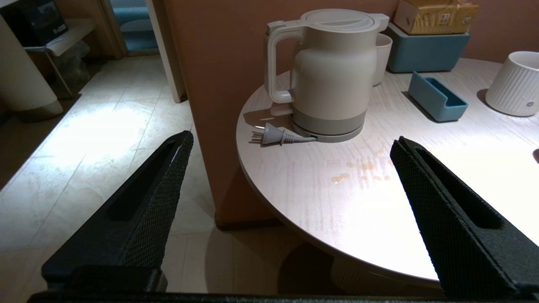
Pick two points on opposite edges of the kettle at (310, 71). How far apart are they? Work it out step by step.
Real size ≈ 17.6 cm
Edge pixels: (264, 66), (373, 80)
Apparent size = sqrt((373 - 264)^2 + (80 - 66)^2) = 110 px
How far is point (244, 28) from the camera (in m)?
0.691
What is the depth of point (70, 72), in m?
2.149
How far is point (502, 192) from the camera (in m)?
0.404
